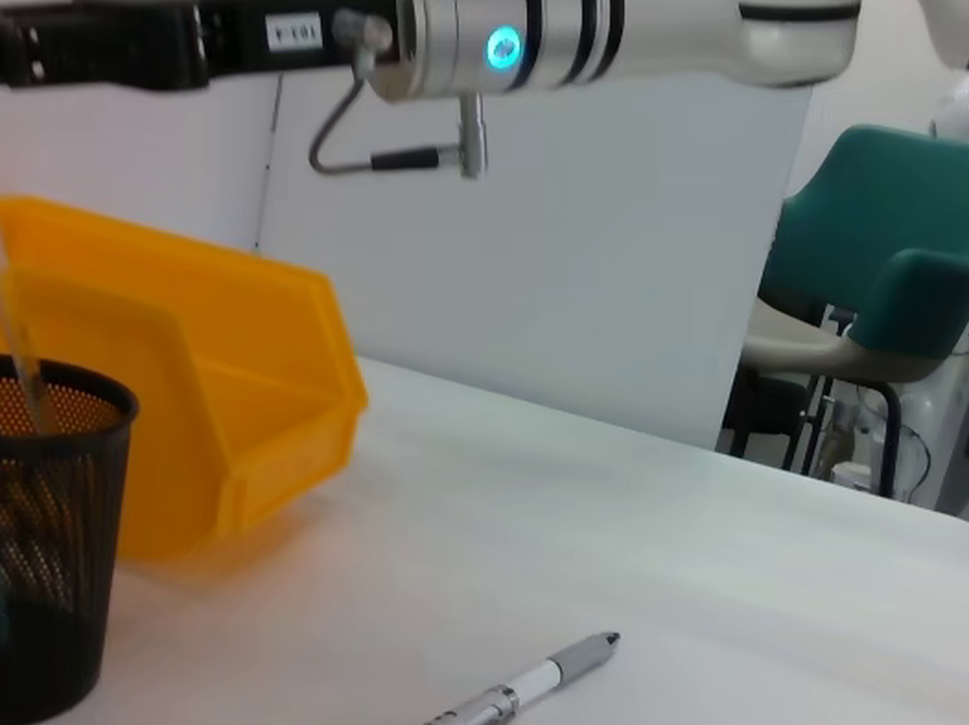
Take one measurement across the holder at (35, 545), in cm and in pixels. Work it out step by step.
Physical size ≈ 12.5 cm
Edges: (45, 361), (45, 720)
Size in the image = 720 - 361 = 359 px
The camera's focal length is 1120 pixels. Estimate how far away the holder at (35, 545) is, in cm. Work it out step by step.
Depth = focal length · physical size / size in the image = 1120 · 12.5 / 359 = 39.0 cm
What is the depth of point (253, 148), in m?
0.883
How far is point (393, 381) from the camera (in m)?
0.860
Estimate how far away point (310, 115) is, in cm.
89.5
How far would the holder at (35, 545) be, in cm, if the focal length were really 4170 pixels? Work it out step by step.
Depth = focal length · physical size / size in the image = 4170 · 12.5 / 359 = 145.2 cm
